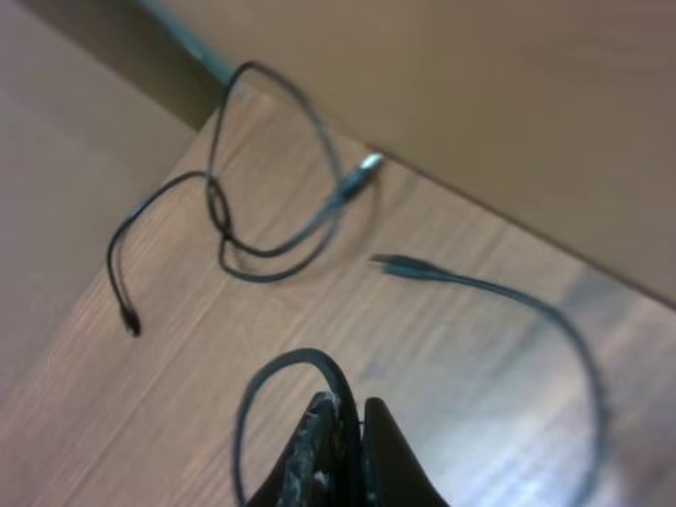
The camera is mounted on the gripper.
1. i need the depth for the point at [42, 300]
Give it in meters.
0.461m from the camera.
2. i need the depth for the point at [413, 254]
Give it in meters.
0.281m from the camera.
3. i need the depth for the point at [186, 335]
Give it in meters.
0.368m from the camera.
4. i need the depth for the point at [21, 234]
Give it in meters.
0.421m from the camera.
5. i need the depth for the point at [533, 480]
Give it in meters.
0.203m from the camera.
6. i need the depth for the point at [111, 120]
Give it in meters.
0.420m from the camera.
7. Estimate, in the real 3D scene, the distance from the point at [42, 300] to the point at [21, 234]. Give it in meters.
0.075m or so.
